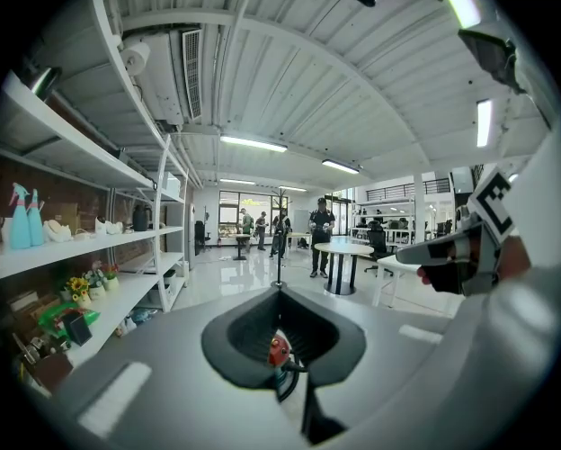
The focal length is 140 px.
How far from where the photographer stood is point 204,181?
4.695 m

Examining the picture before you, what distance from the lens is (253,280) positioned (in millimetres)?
2394

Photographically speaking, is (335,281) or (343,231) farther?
(343,231)

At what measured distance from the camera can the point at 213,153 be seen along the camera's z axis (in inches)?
116.79

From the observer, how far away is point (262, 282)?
92.06 inches

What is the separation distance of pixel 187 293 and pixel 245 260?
6.798 ft

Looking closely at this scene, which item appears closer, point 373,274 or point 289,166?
point 373,274

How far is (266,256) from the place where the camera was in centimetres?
418.5

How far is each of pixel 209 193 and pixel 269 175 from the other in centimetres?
246.6

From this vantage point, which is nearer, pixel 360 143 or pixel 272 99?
pixel 272 99

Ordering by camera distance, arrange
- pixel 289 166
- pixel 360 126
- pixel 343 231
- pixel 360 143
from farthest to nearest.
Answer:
pixel 343 231 > pixel 289 166 > pixel 360 143 > pixel 360 126

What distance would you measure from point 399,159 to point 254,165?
13.123 feet

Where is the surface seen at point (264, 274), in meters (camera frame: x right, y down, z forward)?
(-0.324, 1.032, 2.696)

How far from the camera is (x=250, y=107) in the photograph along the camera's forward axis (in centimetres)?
162.6

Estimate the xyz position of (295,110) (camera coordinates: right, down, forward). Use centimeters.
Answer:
(22.4, -173.1, 169.2)

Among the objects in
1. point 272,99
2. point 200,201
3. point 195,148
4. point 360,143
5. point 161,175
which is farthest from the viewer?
point 200,201

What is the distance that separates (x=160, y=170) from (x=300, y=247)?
17.805ft

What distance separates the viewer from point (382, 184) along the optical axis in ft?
17.548

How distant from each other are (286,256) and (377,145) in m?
3.796

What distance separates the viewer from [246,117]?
6.016 ft

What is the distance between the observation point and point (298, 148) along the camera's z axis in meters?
2.654

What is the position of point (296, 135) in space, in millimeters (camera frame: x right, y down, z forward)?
(303, -1724, 2335)

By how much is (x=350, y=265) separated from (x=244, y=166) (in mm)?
4114
